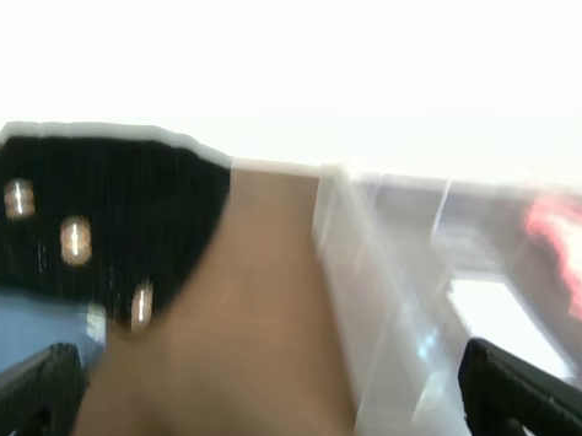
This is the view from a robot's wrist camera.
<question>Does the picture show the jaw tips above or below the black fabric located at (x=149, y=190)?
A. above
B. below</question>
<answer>B</answer>
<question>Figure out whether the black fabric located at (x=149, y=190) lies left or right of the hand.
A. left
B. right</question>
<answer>A</answer>
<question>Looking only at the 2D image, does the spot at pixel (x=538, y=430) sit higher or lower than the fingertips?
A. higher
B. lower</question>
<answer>B</answer>
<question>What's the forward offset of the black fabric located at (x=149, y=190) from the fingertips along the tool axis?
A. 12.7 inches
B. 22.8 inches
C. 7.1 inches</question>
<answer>A</answer>
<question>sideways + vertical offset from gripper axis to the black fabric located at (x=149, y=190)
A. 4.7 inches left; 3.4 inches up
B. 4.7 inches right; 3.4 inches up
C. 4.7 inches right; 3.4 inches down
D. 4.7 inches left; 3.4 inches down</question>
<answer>D</answer>
